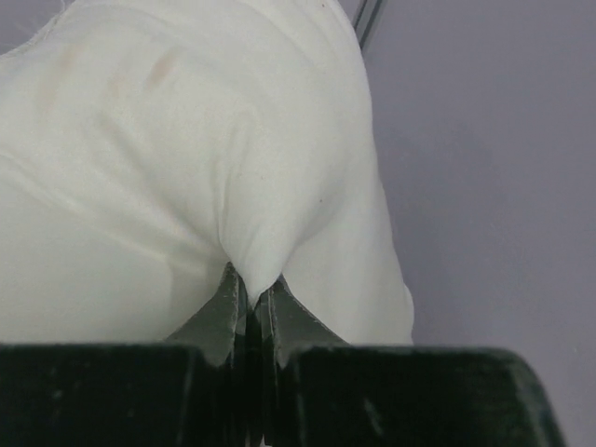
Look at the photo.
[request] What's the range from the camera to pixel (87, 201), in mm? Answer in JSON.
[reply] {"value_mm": 141}
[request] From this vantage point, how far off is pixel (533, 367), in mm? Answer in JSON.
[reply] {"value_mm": 442}
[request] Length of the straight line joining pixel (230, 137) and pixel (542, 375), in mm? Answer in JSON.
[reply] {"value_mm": 439}
